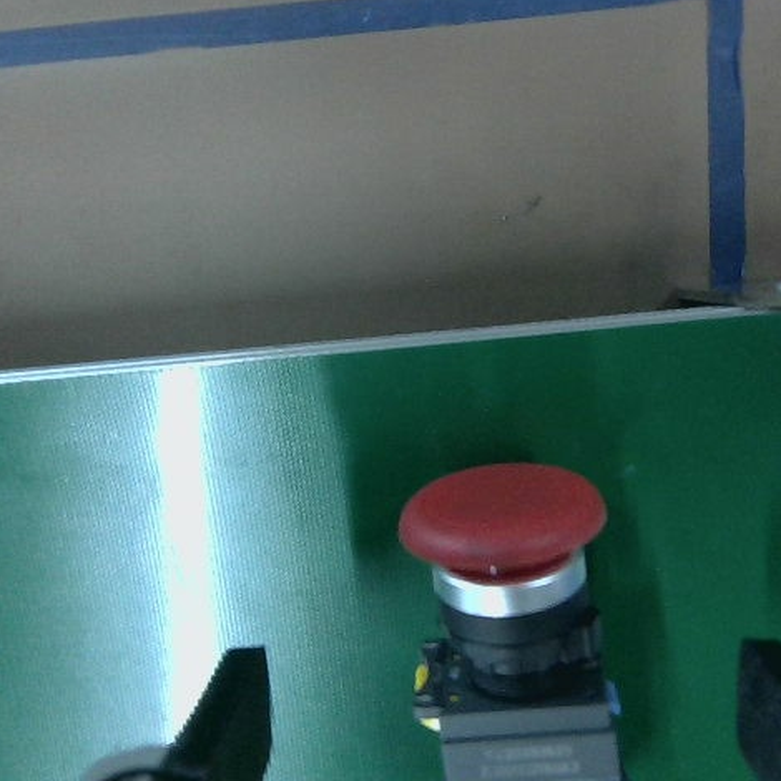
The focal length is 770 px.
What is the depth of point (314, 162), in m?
0.229
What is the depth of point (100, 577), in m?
0.178
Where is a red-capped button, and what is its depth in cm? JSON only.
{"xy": [507, 522], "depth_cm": 14.4}
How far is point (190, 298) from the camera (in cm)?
23.8
